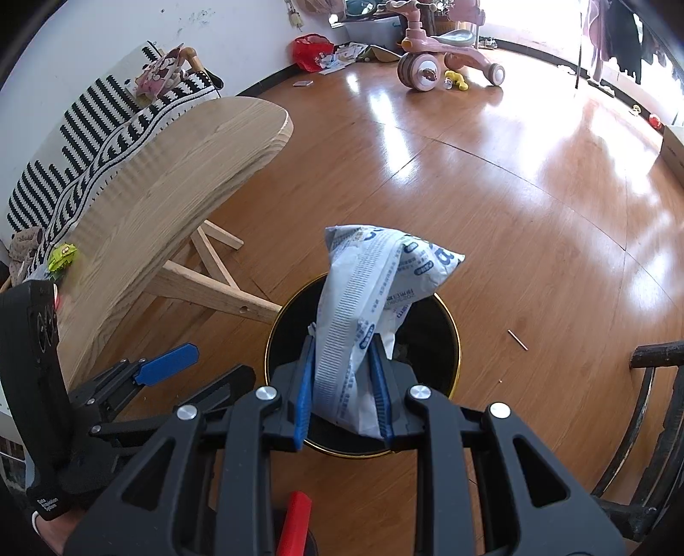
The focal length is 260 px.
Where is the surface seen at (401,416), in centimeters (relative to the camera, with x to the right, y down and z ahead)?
(1.7, 3.9, 6.7)

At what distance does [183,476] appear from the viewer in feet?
0.13

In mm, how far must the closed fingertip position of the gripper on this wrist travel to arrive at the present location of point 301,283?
575

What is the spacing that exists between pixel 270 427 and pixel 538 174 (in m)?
1.01

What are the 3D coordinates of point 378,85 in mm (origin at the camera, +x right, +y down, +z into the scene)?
(212, -1142, 1220)

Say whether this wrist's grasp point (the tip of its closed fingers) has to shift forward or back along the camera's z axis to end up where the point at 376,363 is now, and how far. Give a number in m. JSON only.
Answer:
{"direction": "back", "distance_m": 0.038}

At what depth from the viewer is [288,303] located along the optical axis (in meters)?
0.36

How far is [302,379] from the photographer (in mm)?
83

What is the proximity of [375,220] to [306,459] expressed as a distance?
2.118 feet

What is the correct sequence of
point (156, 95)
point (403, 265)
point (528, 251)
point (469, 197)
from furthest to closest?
point (156, 95)
point (469, 197)
point (528, 251)
point (403, 265)

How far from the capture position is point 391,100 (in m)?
1.09

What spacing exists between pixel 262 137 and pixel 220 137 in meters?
0.09

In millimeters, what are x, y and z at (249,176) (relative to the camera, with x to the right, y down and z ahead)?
(-92, -101, 232)

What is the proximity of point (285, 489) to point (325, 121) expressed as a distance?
4.650 ft

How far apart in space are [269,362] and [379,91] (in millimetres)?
1468

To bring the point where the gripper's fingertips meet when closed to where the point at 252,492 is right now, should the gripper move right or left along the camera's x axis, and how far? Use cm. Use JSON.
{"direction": "left", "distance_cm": 2.0}

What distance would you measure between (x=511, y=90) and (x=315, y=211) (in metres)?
1.43

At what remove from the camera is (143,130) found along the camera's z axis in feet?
2.39

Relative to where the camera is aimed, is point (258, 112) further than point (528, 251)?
No

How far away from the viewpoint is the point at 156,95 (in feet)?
2.57

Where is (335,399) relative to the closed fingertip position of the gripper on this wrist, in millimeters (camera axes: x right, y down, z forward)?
(-4, 10, -33)

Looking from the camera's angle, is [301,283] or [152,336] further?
[301,283]

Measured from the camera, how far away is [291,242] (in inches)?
30.32

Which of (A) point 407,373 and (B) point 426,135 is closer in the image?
(A) point 407,373

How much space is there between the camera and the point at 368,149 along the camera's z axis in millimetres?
907

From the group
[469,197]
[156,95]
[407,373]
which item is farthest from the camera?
[156,95]

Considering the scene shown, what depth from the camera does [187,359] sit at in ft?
0.60
